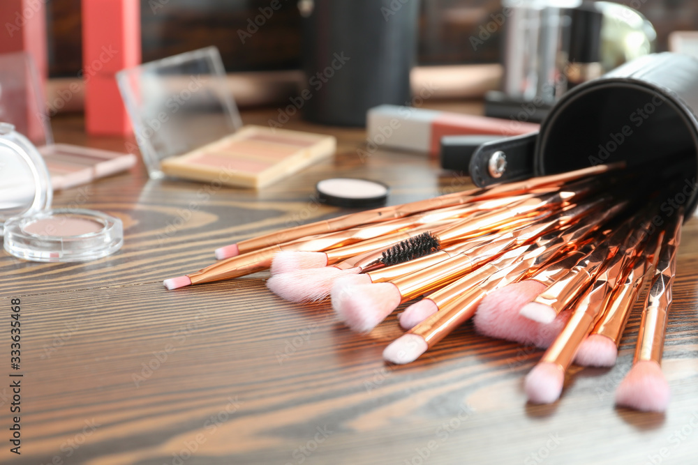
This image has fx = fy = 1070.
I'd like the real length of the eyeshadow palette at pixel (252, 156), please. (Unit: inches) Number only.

3.0

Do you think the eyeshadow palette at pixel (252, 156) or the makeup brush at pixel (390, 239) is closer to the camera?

makeup brush

